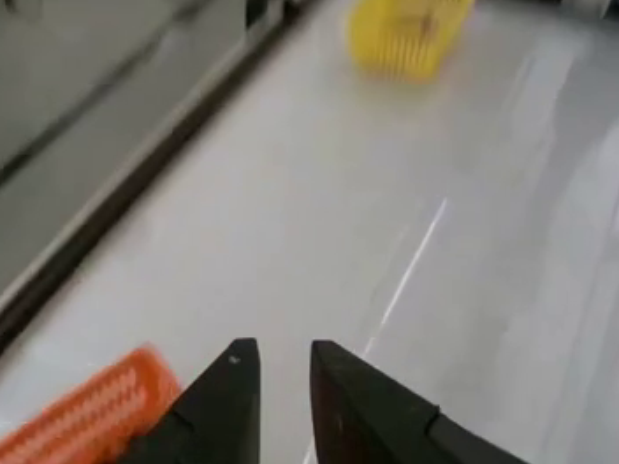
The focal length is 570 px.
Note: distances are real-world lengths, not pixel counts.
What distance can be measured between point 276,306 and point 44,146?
1.73 meters

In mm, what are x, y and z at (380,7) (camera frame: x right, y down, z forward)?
(82, -268, 715)

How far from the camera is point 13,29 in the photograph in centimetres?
240.2

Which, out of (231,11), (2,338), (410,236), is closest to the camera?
(2,338)

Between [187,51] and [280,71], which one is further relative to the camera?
[187,51]

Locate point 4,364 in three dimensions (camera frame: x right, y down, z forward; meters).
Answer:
(-0.240, 0.104, 0.415)

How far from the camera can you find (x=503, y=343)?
44.2 centimetres

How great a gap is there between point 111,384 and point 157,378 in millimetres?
31

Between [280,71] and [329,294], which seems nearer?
[329,294]

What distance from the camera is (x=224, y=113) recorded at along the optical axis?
2.014 ft

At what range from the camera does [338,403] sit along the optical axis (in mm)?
84

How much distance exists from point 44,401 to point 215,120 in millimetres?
337

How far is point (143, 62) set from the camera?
2.23 metres

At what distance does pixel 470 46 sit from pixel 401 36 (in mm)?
94

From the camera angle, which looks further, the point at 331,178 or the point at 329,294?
the point at 331,178

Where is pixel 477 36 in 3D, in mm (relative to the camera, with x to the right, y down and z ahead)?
(193, -228, 711)

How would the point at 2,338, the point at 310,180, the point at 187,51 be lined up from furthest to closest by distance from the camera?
the point at 187,51, the point at 310,180, the point at 2,338

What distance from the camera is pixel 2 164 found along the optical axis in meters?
1.82

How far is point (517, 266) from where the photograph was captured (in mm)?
489

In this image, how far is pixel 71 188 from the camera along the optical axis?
5.718 ft

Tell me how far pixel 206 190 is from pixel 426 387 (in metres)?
0.27

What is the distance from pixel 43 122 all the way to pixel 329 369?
216.8 cm

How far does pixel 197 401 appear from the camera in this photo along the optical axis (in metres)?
0.07
